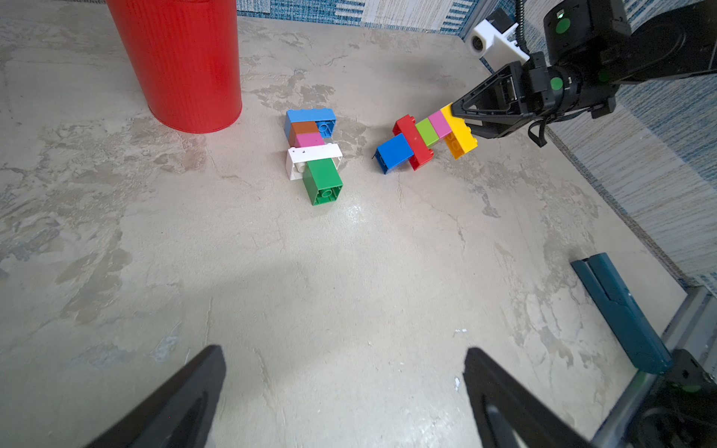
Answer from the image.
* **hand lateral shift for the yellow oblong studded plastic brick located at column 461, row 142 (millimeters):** 155 right
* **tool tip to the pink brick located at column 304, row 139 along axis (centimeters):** 24.5
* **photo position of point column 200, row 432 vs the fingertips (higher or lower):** lower
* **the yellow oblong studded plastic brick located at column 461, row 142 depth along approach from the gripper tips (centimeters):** 28.1
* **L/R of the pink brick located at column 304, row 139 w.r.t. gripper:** left
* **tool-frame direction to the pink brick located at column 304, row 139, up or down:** up
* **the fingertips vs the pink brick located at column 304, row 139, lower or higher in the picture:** lower
